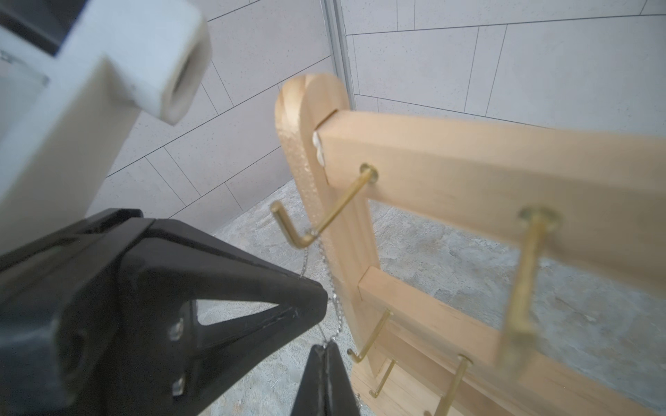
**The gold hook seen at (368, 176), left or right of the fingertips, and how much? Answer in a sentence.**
The side offset from the fingertips to the gold hook seen at (368, 176) works out to 1.3 cm to the right.

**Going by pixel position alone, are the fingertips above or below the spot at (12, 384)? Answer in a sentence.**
The fingertips appear above the spot at (12, 384) in the photo.

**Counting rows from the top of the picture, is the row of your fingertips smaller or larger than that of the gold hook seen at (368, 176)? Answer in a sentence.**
The row number is larger for the fingertips.

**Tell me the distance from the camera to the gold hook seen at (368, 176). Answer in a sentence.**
Relative to the camera, the gold hook seen at (368, 176) sits at a depth of 7.0 cm.

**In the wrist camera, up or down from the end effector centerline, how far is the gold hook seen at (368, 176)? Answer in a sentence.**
Viewed through the wrist-mounted camera, the gold hook seen at (368, 176) is displaced vertically from the gripper's boresight by 6.8 cm up.

